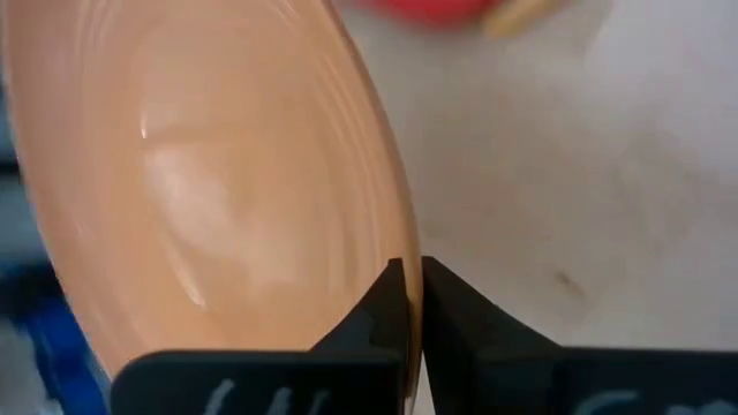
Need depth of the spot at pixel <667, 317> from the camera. The depth is 20 cm.
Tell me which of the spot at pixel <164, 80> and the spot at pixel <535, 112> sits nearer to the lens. the spot at pixel <164, 80>
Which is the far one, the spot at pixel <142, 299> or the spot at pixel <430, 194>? Farther: the spot at pixel <430, 194>
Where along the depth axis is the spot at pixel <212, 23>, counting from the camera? Looks like 14 cm.
